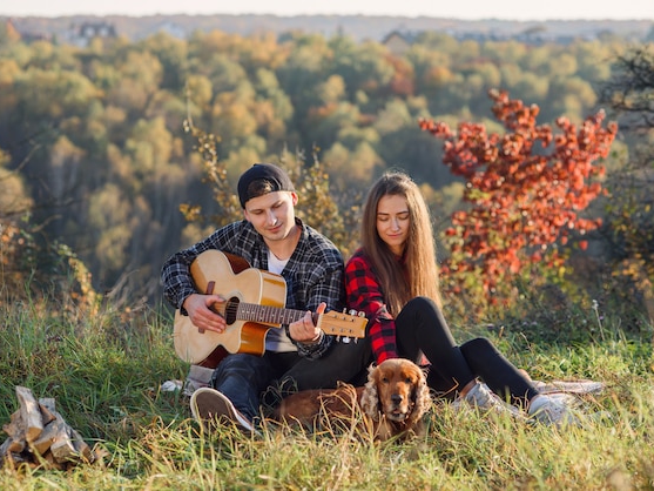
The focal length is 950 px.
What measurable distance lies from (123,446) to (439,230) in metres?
9.94

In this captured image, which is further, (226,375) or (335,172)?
(335,172)

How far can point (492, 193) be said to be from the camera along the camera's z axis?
31.6 ft

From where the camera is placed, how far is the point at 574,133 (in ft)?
32.0

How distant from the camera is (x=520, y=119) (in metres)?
9.70

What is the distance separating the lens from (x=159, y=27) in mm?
43833

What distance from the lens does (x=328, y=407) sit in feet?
12.5

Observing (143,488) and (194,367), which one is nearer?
(143,488)

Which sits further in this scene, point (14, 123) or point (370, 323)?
point (14, 123)

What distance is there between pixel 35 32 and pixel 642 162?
35.9m

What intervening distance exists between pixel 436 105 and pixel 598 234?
29841 millimetres

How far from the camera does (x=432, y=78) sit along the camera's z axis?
40.8 m

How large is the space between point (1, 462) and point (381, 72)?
38.9m

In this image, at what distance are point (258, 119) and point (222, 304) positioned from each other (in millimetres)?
33913

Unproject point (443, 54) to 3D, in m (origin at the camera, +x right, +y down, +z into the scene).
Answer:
(5.21, -8.55, 42.72)

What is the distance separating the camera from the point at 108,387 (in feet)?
13.9

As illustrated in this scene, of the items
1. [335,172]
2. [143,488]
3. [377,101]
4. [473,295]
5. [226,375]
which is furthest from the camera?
[377,101]

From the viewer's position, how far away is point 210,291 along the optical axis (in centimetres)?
444

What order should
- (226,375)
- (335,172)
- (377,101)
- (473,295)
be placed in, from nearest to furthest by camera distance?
(226,375)
(473,295)
(335,172)
(377,101)

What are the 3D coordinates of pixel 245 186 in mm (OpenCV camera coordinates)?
(-361, -264, 4244)

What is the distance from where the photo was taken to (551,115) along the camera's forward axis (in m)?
37.3

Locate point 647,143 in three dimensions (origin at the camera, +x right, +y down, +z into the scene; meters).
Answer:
(3.20, -1.01, 9.53)

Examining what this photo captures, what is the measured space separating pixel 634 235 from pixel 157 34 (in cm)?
3689
